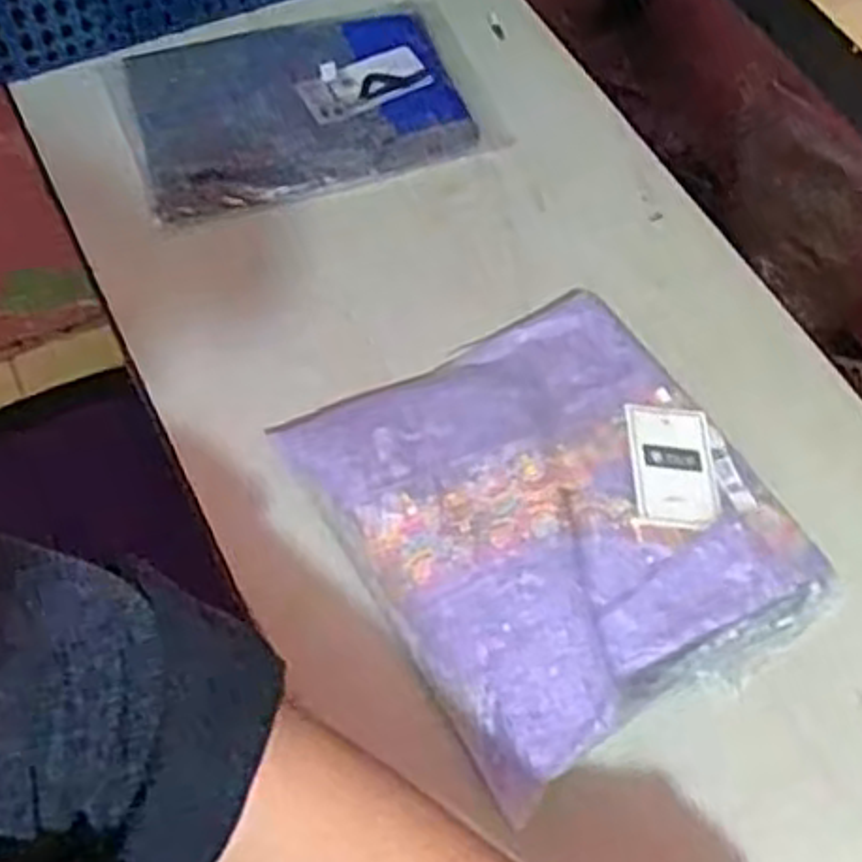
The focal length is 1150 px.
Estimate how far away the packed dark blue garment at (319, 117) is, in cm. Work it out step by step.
Endpoints: (135, 155), (460, 83)
Real size ≈ 26.9 cm
Apparent size = sqrt((460 - 135)^2 + (155 - 83)^2) = 333 px
Depth = focal length * real size / apparent size = 1150 * 26.9 / 333 = 92.9 cm
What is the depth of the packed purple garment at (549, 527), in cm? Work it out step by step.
Endpoints: (275, 429), (522, 824)
Real size ≈ 29.6 cm
Apparent size = sqrt((522 - 275)^2 + (824 - 429)^2) = 466 px
Depth = focal length * real size / apparent size = 1150 * 29.6 / 466 = 73.0 cm
